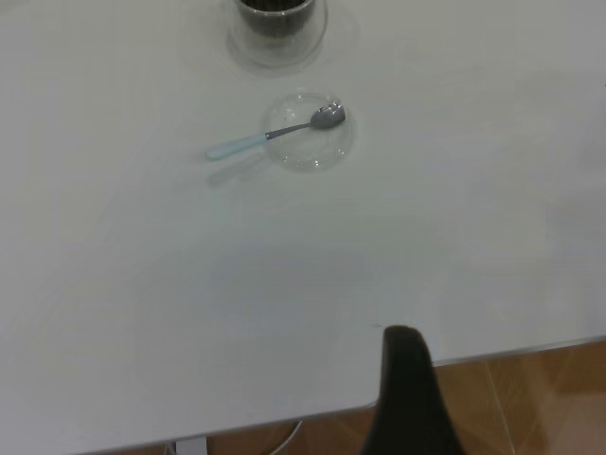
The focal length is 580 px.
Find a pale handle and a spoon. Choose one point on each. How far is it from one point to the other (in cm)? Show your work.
Pale handle: pixel (218, 152), depth ≈ 54.9 cm
Spoon: pixel (329, 116), depth ≈ 56.7 cm
Difference in the image plane ≈ 11.2 cm
Depth difference = 56.7 - 54.9 = 1.8 cm
Distance = √(difference in the image plane² + depth difference²) = √(11.2² + 1.8²) = 11.3 cm
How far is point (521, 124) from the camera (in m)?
0.566
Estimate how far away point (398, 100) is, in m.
0.579
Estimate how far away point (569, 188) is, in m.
0.536
